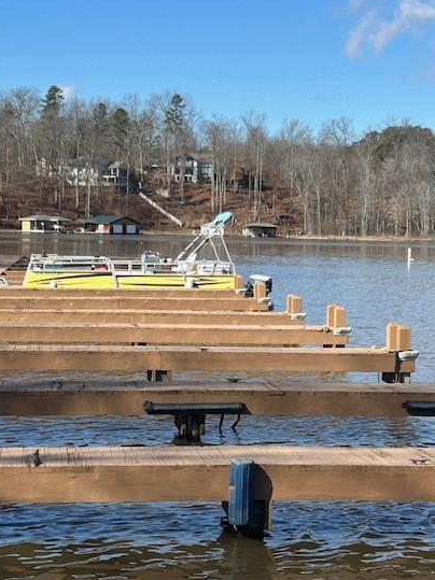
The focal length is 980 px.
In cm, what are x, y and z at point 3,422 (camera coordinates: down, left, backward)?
(166, 268, -1221)

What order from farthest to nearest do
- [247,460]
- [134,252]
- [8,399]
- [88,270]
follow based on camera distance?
1. [134,252]
2. [88,270]
3. [8,399]
4. [247,460]

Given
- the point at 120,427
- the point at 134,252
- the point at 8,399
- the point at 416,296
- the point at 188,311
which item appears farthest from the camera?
the point at 134,252

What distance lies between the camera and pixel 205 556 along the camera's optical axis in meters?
7.76

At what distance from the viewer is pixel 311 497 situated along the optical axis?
23.9 feet

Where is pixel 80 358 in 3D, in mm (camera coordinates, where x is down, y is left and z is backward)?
(879, 1751, -12444)

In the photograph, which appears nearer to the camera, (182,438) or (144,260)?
(182,438)

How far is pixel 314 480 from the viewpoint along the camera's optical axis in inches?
286

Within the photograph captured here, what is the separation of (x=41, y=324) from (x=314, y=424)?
16.2 feet

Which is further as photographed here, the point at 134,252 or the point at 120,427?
the point at 134,252

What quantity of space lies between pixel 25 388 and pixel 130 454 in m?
2.71

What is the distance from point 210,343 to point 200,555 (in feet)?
26.4

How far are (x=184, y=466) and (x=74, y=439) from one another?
462 cm

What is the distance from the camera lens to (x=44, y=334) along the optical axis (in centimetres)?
1477

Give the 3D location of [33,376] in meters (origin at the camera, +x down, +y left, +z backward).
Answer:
(1.37, 2.91, -15.46)

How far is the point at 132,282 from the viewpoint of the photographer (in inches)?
967

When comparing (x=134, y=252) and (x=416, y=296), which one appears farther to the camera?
(x=134, y=252)

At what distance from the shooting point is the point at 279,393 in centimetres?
1001

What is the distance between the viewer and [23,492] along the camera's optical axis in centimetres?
694

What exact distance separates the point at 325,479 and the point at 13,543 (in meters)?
2.63

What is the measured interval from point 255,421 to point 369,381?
4.24 meters

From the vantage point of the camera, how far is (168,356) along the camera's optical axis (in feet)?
41.2

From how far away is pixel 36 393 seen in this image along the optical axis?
972 centimetres
